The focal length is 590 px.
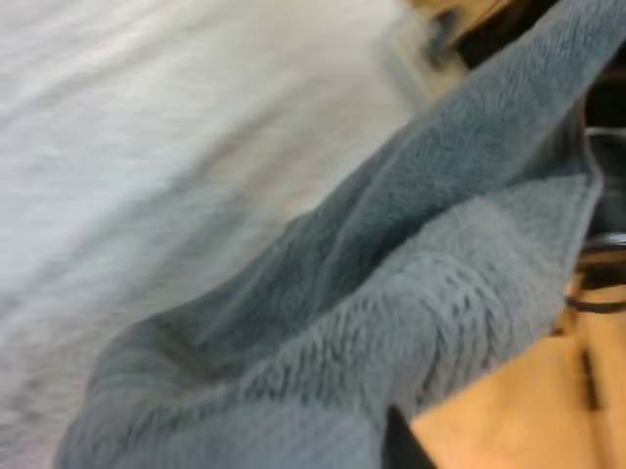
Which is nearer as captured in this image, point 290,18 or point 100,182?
point 100,182

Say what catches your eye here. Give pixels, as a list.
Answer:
- towel [411,294]

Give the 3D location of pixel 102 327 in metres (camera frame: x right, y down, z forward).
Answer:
(-0.101, 0.037, 0.271)

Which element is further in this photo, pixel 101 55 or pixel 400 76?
pixel 400 76

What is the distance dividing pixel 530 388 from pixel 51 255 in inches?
15.25

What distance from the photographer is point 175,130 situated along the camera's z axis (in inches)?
12.79

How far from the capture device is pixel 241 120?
0.357 meters

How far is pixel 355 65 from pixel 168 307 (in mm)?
244

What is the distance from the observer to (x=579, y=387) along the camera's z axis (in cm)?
54.7

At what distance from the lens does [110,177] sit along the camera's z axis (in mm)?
293

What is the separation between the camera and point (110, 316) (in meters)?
0.274

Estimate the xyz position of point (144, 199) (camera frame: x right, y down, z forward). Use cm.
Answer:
(-9.2, -2.3, 30.2)

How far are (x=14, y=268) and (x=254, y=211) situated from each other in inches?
5.19

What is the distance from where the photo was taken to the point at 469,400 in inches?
17.31

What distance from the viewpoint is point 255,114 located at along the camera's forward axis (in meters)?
0.366

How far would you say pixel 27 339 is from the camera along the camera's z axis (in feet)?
0.820

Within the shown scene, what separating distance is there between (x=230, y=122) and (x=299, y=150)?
0.051m
